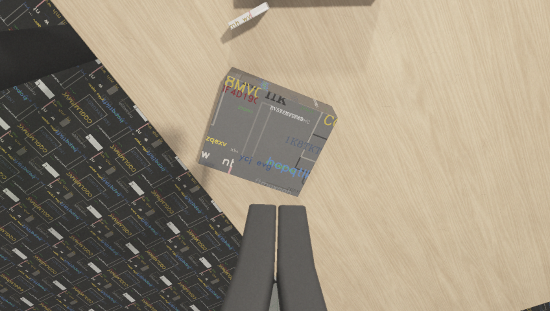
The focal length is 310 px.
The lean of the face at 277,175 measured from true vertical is 90°.
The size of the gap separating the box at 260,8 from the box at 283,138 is 2 inches.
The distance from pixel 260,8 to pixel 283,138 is 5 inches.
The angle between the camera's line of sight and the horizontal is 63°.
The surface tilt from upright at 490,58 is 90°.
